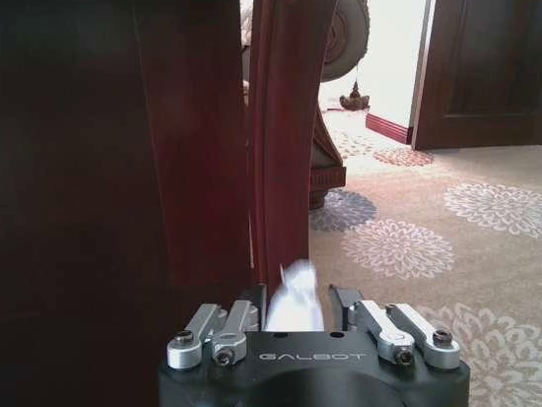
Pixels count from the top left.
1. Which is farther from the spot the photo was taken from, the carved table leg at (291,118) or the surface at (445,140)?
The surface at (445,140) is the more distant one.
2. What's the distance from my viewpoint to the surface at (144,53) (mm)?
Depth: 677 mm.
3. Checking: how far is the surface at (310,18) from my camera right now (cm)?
I'd say 33.9 cm.
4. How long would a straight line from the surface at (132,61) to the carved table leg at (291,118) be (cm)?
I'd say 40.5 cm.
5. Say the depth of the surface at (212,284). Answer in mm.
Its depth is about 873 mm.
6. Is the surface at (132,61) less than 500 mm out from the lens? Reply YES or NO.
NO.
